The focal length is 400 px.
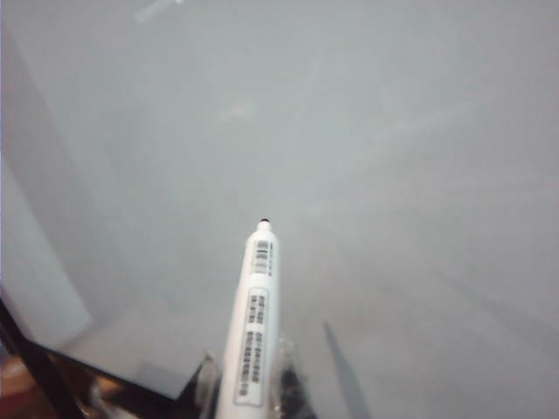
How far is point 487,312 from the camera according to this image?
0.215 metres

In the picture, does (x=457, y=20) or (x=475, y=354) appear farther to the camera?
(x=475, y=354)

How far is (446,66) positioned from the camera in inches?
7.39

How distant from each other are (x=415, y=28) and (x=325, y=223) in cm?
12.2

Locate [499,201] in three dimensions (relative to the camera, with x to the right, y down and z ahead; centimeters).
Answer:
(10.3, -0.3, 19.1)

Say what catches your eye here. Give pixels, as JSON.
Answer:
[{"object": "pen", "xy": [254, 323]}]

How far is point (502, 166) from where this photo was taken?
0.607 ft

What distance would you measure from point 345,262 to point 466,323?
7.7 centimetres

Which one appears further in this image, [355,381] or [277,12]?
[355,381]

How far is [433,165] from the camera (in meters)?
0.203

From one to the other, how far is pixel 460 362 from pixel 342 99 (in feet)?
0.556

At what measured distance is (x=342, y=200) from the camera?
0.795 feet

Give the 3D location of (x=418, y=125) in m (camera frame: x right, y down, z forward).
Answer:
(0.068, -0.042, 0.202)

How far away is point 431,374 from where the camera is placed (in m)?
0.254

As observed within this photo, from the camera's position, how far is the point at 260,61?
245 mm

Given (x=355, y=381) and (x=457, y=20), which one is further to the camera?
(x=355, y=381)

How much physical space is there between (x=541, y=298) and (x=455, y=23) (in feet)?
0.452

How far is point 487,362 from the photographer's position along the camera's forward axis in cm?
22.7
